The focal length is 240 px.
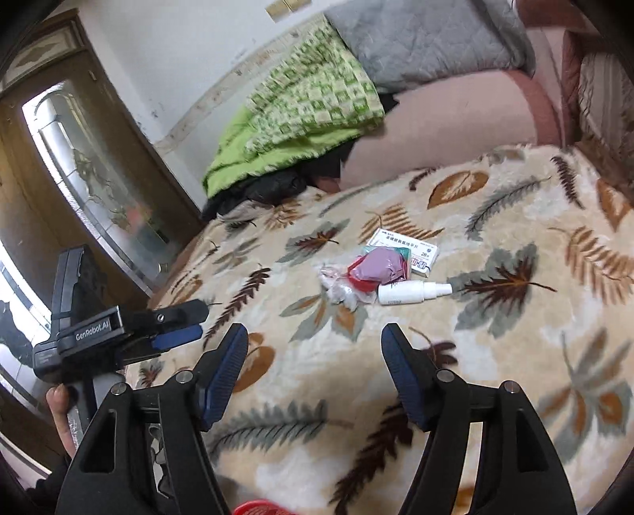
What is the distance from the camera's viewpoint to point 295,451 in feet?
0.709

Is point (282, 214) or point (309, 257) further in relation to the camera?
point (282, 214)

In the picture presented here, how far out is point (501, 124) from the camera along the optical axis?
1.327 feet

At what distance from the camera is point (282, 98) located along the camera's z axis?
0.664m

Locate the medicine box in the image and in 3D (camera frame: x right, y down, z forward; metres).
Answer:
(423, 253), at (0.160, -0.015, 0.336)

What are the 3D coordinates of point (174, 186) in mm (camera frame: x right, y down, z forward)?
(-816, -445, 1196)

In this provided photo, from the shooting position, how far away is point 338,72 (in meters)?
0.527

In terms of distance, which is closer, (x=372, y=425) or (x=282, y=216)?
(x=372, y=425)

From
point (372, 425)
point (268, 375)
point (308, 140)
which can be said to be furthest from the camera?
point (308, 140)

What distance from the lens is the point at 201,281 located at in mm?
650

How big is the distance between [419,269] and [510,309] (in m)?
0.146

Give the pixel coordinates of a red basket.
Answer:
(260,508)

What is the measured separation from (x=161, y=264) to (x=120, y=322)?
1223mm

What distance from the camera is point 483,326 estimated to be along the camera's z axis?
223 millimetres

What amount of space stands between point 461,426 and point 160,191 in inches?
58.58

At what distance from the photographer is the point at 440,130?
0.493 m

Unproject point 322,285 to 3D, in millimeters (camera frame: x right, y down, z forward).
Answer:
(12, 36, 414)

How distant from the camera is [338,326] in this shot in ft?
1.103

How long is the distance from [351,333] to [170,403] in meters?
0.277
